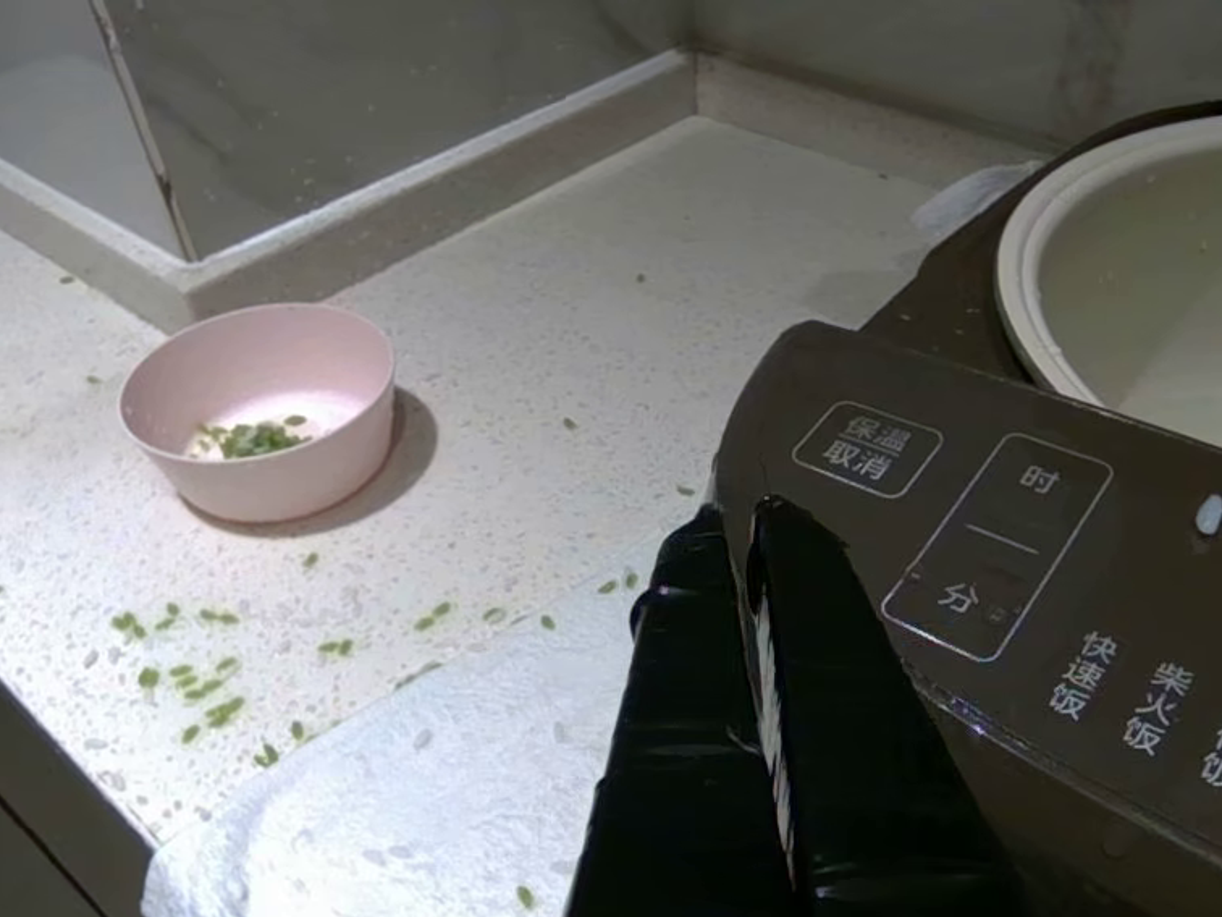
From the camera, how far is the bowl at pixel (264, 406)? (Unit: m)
0.504 m.
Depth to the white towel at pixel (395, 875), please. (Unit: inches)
13.0 in.
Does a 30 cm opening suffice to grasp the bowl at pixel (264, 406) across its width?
Yes.
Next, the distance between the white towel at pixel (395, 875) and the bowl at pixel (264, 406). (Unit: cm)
27.3 cm.
